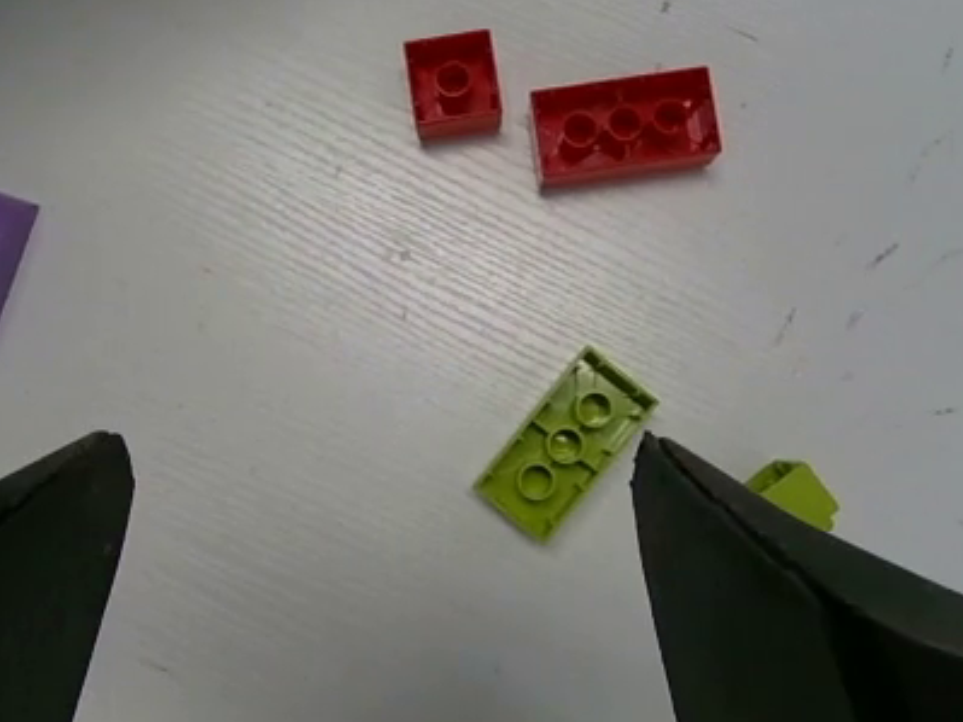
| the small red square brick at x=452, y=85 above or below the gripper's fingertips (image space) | above |
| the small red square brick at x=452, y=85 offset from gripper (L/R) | right by 16 millimeters |
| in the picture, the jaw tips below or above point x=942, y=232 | below |
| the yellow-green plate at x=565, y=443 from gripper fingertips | 193 millimeters |
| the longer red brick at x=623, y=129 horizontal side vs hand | right |
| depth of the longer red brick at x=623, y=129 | 343 millimeters |
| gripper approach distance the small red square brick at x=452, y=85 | 211 millimeters |
